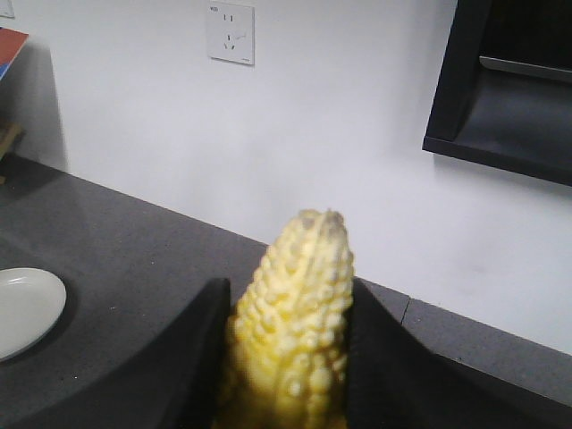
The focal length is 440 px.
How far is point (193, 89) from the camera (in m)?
0.804
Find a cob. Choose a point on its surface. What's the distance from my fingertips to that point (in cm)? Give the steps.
Where the fingertips would meet: pixel (287, 311), depth ≈ 12.0 cm
Cob: pixel (284, 362), depth ≈ 8.3 cm
Forward = object depth - fingertip depth = 8.3 - 12.0 = -3.7 cm
Right of the fingertips ≈ -0.1 cm
Down from the fingertips ≈ 0.0 cm
Distance = √(forward² + right² + down²) = √((-3.7)² + (-0.1)² + 0.0²) = 3.7 cm
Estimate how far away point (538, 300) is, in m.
0.697
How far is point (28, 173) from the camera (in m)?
1.085
